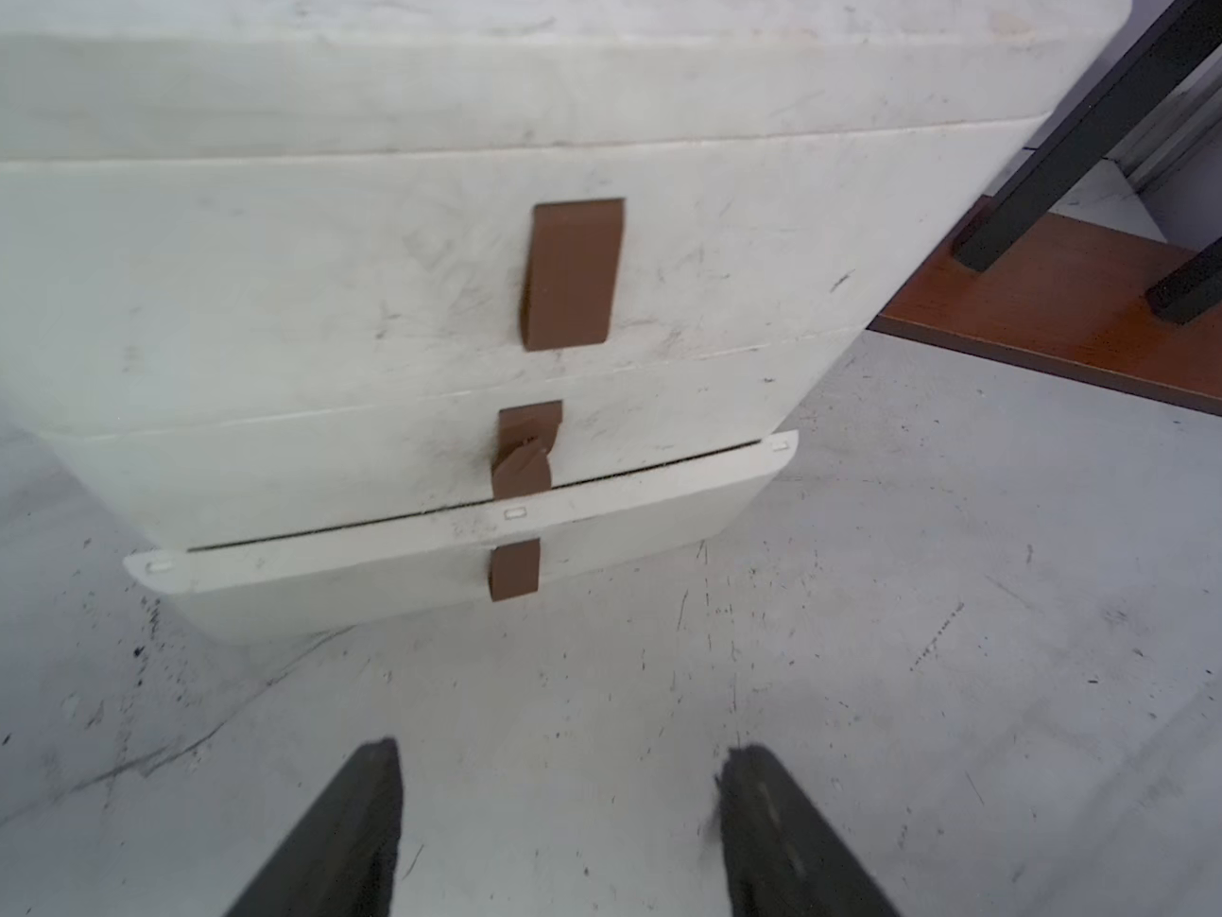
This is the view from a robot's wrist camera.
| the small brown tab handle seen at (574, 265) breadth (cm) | 2.1 |
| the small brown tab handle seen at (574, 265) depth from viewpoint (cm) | 13.9 |
